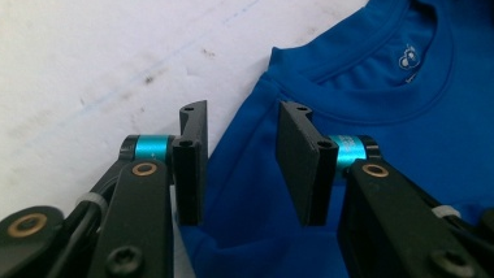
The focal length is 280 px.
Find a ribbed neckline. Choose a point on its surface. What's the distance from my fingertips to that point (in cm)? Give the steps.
Where the fingertips would meet: at (243, 127), depth ≈ 11.2 cm
Ribbed neckline: at (388, 105), depth ≈ 13.4 cm
Ahead = object depth − fingertip depth = 13.4 − 11.2 = 2.2 cm
Right of the fingertips ≈ 7.1 cm
Down from the fingertips ≈ -1.0 cm
Distance = √(ahead² + right² + down²) = √(2.2² + 7.1² + (-1.0)²) = 7.5 cm
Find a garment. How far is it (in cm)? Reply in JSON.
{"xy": [391, 75], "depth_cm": 14.3}
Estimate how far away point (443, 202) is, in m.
0.11
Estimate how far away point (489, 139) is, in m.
0.14
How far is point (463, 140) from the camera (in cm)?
13.3
